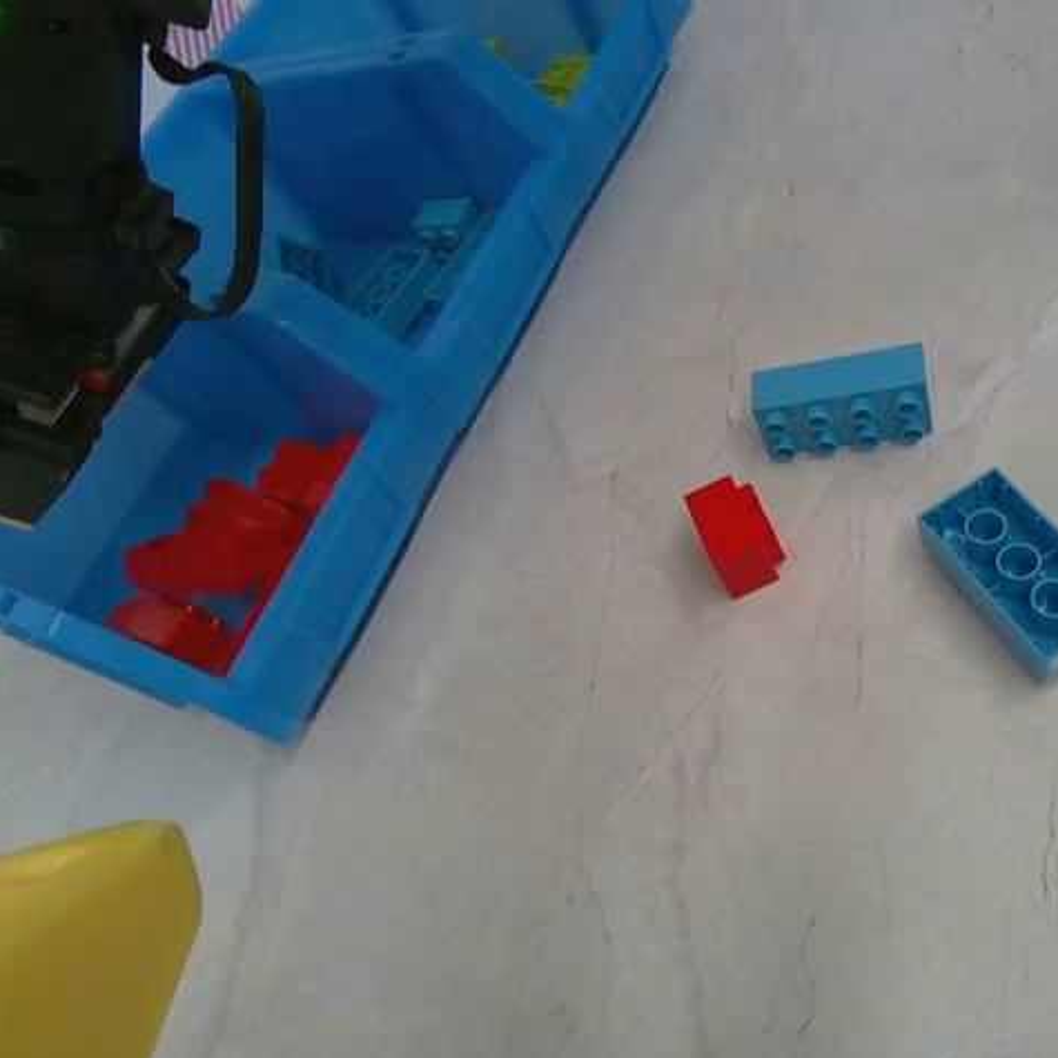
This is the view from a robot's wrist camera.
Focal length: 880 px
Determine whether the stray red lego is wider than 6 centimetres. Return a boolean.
false
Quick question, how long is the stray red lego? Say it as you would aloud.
four centimetres
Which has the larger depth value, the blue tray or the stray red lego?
the blue tray
